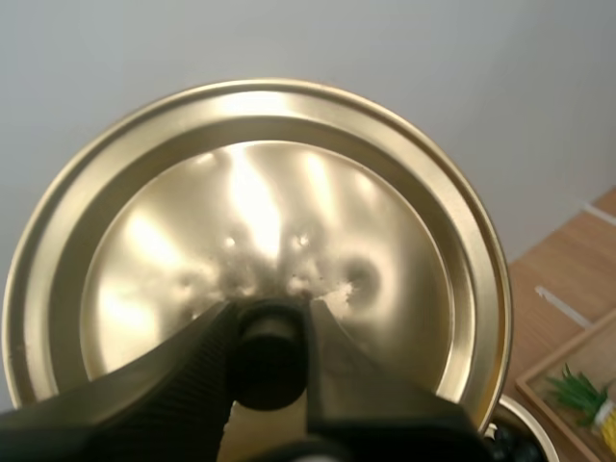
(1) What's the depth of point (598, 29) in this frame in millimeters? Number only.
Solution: 421
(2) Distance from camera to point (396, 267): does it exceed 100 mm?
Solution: Yes
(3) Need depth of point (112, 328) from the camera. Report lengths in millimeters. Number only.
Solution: 137
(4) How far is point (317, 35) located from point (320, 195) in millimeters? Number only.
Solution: 217
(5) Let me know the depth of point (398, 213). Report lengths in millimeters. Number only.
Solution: 140
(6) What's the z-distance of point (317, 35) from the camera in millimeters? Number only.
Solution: 300
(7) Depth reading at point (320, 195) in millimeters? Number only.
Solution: 138
